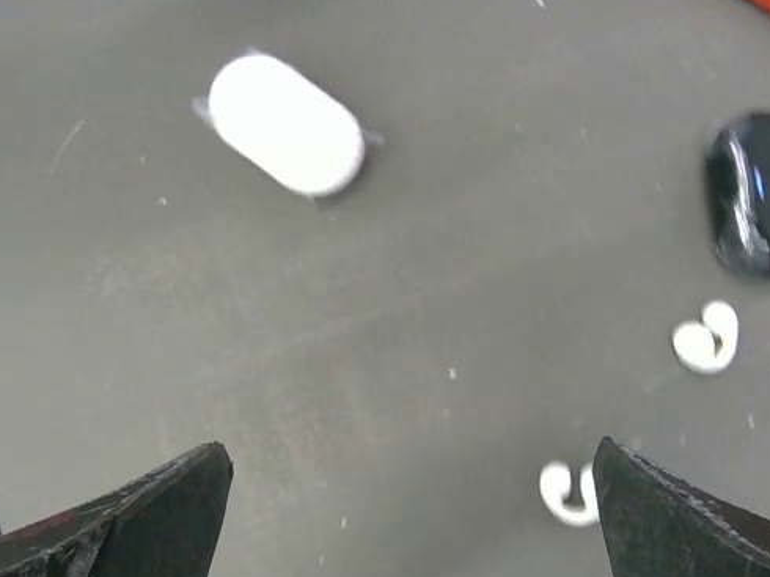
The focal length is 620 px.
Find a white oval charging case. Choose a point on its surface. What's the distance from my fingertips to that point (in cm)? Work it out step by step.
Where the fingertips would meet: at (411, 459), depth ≈ 14.9 cm
White oval charging case: at (261, 107), depth ≈ 24.0 cm
Ahead = object depth - fingertip depth = 24.0 - 14.9 = 9.1 cm
Right of the fingertips ≈ -6.1 cm
Down from the fingertips ≈ -12.5 cm
Total distance = √(ahead² + right² + down²) = √(9.1² + (-6.1)² + (-12.5)²) = 16.6 cm
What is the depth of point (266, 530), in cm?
24.4
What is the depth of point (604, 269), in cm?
25.5
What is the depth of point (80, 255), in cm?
25.7
